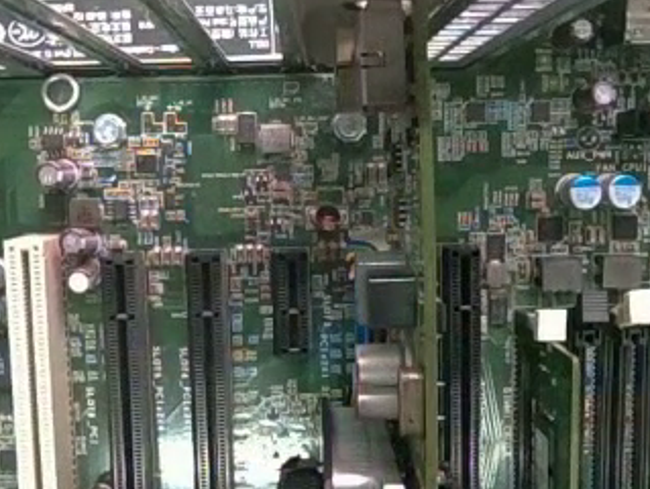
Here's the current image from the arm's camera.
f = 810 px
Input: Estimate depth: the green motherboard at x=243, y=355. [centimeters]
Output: 20.0
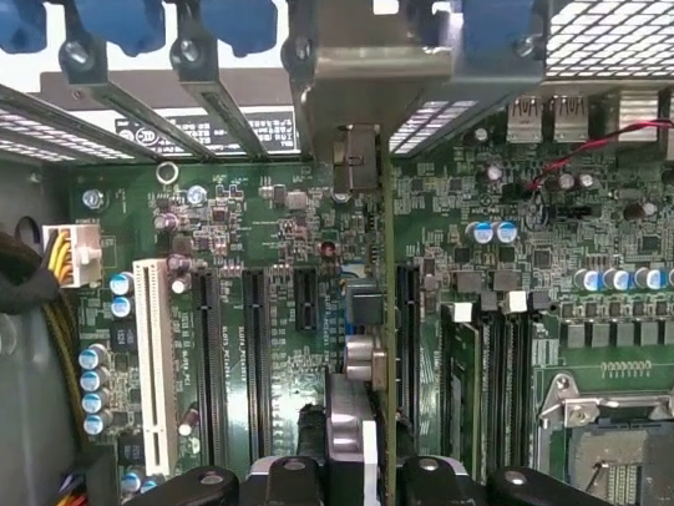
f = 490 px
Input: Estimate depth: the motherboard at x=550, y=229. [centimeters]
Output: 20.5
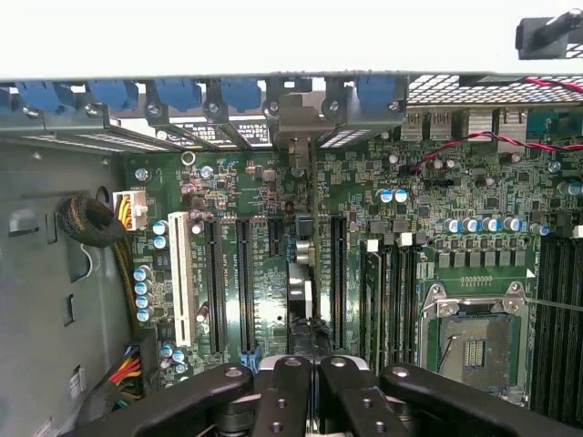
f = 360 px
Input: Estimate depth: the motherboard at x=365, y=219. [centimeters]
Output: 23.6
